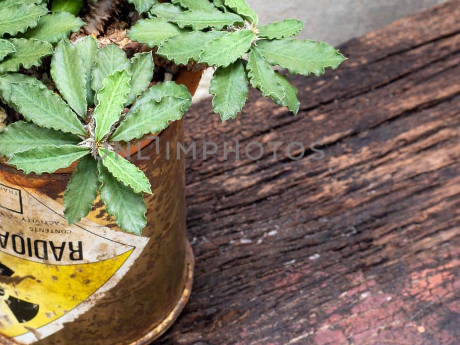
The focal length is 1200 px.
**how long is the serrated green leaf at x=300, y=55
[A] 4 cm
[B] 2 cm**
A

**How far is the serrated green leaf at x=300, y=55 from the radioactive warning label at x=31, y=255?
[A] 8 cm
[B] 14 cm**
B

**Tell me the distance from the viewpoint to the serrated green leaf at x=300, y=55.
[A] 26 cm
[B] 48 cm
[C] 88 cm
[D] 163 cm**
B

**Compute the depth of the potted plant at x=80, y=126 in camera coordinates.
[A] 46 cm
[B] 22 cm**
A

**For this image, determine the depth of the radioactive warning label.
[A] 22 cm
[B] 33 cm
[C] 50 cm**
C

